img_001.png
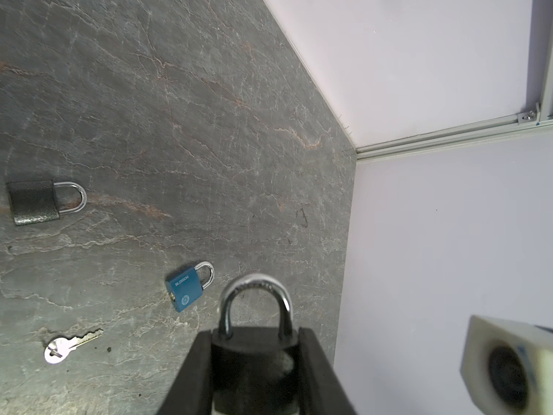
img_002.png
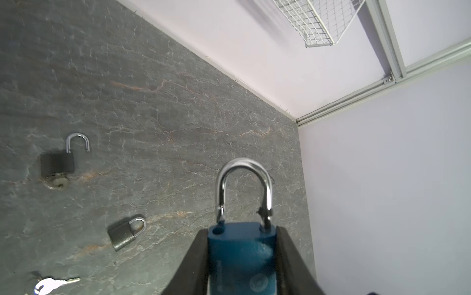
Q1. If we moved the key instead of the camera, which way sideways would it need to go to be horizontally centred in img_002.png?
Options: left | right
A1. right

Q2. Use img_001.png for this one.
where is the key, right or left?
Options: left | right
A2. left

